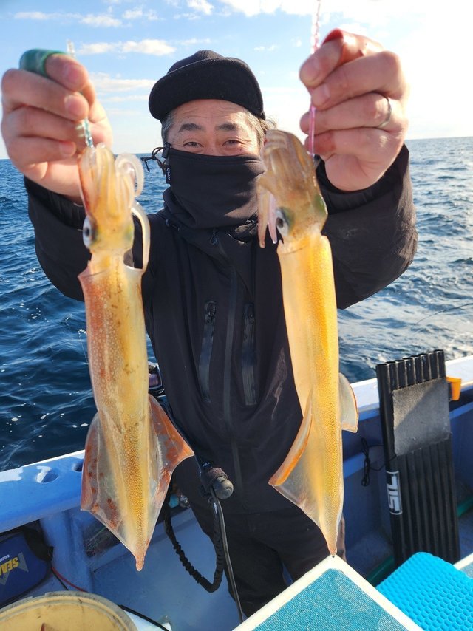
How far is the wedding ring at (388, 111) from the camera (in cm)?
27.8
